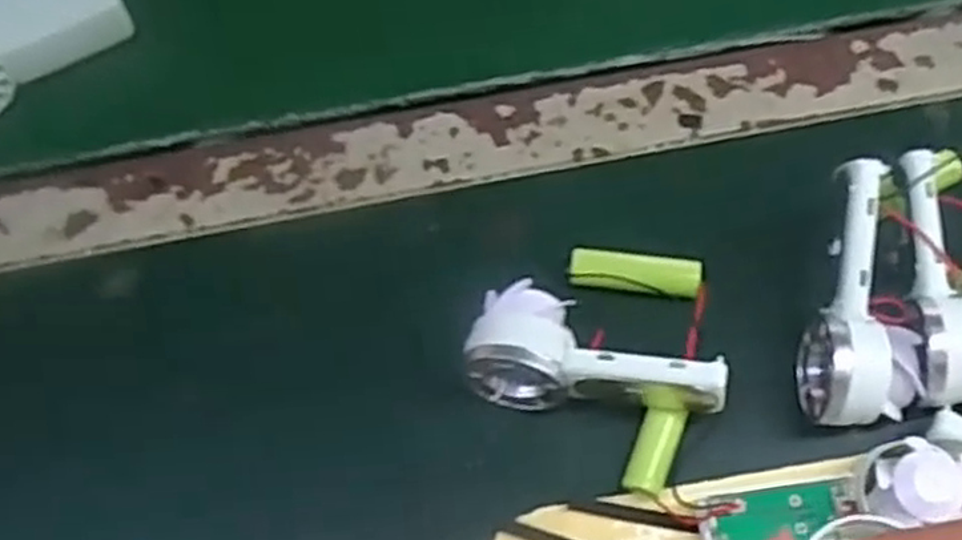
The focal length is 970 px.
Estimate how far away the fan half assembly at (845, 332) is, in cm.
34.9
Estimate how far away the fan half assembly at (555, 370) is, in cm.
35.5
